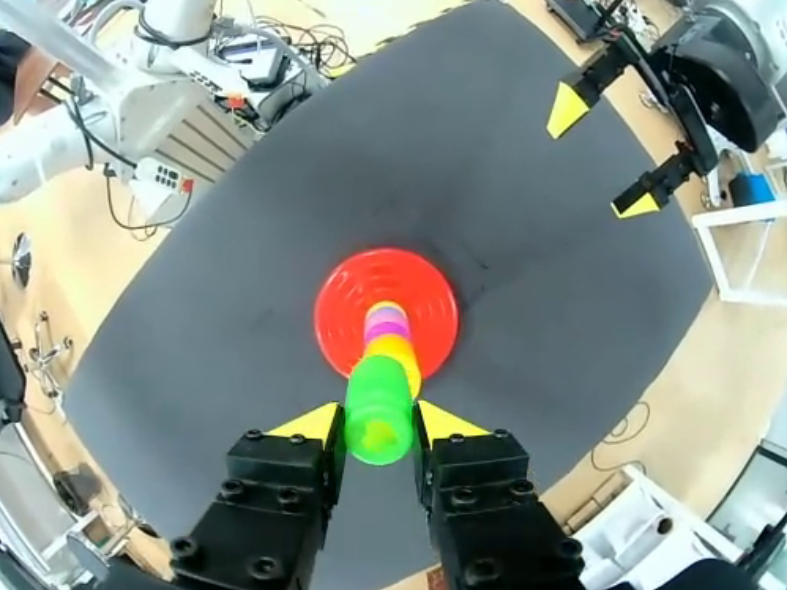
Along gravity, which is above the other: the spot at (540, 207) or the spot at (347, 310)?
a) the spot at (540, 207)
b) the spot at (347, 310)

b

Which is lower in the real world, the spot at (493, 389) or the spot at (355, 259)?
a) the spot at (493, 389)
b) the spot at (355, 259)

a

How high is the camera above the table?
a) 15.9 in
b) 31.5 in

a

